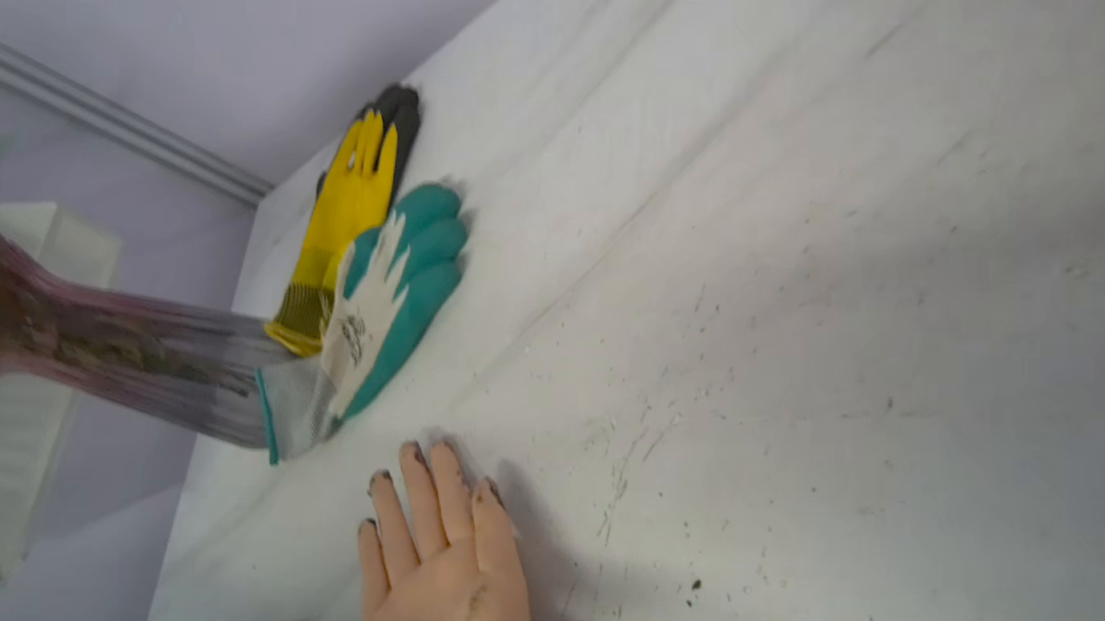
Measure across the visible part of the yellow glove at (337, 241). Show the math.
Physical span: about 18.8 cm
Edge pixels: (293, 352), (384, 125)
Span in the image = sqrt((384 - 293)^2 + (352 - 125)^2) = 245 px
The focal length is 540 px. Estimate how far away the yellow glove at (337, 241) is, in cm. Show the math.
Distance from the camera = focal length * physical span / span in the image = 540 * 18.8 / 245 = 41.4 cm
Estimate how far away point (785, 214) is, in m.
0.206
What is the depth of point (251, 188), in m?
0.756
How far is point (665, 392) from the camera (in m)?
0.223
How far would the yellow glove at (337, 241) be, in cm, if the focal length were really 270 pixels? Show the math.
Distance from the camera = focal length * physical span / span in the image = 270 * 18.8 / 245 = 20.7 cm
